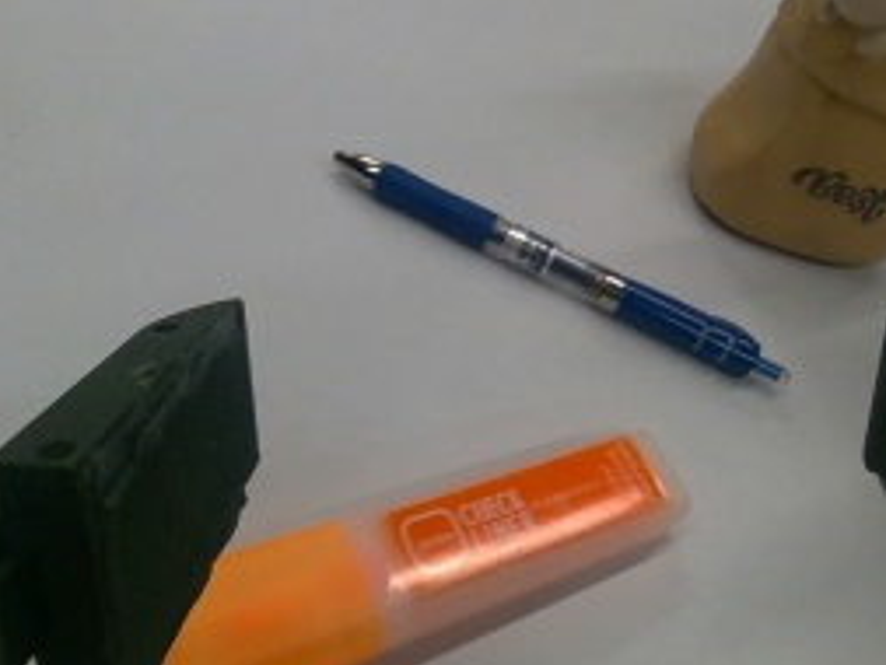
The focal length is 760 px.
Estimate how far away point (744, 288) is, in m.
0.25
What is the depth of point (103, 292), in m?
0.19
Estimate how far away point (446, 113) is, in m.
0.27
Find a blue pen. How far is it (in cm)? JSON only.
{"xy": [555, 260], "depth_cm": 22.5}
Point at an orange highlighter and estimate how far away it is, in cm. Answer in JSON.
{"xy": [443, 561], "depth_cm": 14.9}
